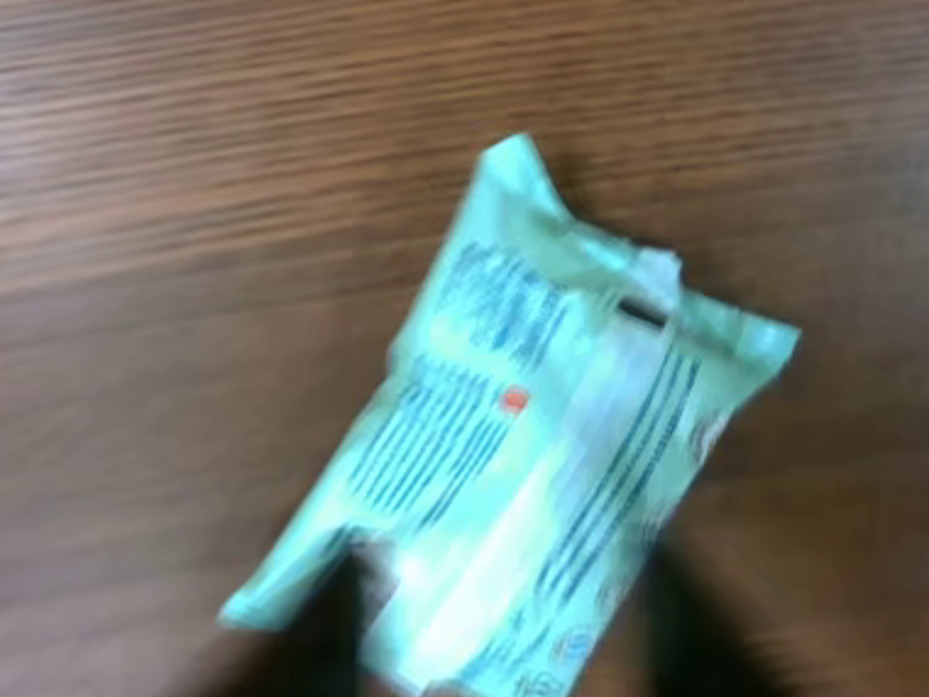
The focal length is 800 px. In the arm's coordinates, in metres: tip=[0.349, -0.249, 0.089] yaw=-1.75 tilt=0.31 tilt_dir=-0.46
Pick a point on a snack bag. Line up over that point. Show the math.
Snack bag: at (575, 372)
Where the gripper would land: (479, 415)
Gap right in the picture ≈ 0.019 m
Gap up in the picture ≈ 0.008 m
Picture right, in the arm's axes = (cos(yaw), sin(yaw)) = (cos(-1.75), sin(-1.75)) = (-0.178, -0.984)
Picture up, in the arm's axes = (-sin(yaw), cos(yaw)) = (0.984, -0.178)
Move = gap right × picture right + gap up × picture up = 0.019 × (-0.178, -0.984) + 0.008 × (0.984, -0.178) = (0.004, -0.020) m
Target = tip + move = (0.349, -0.249) + (0.004, -0.020) = (0.353, -0.269) m
Distance to move = √(0.004² + (-0.020)²) = 0.02040 m
Lined up already (within 0.02 m)? 0.02040 ≥ 0.02, so no
